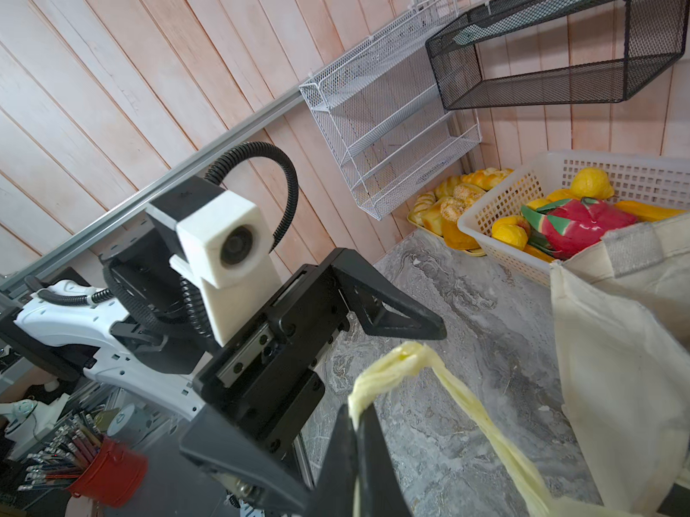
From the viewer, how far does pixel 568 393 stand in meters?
0.32

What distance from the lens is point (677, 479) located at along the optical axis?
0.19 metres

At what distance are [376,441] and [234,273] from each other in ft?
0.30

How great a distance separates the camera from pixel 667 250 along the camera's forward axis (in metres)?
0.23

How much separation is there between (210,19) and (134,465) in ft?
2.88

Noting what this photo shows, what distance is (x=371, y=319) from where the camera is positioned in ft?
0.68

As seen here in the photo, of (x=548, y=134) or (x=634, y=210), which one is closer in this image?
(x=634, y=210)

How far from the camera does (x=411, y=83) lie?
69.1 cm

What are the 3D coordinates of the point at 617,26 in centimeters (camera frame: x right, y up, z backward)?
(41.1, 32.8, -42.0)

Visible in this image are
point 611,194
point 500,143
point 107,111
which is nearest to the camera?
point 611,194

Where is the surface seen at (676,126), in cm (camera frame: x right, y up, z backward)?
(50.5, 18.8, -42.5)

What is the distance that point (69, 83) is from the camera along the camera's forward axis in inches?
19.99

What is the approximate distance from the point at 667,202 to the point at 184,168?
844 mm

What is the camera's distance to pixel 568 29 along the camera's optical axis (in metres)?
0.47

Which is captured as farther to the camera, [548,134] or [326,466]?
[548,134]

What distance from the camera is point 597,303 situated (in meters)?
0.21

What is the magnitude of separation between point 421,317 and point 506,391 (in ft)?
1.16
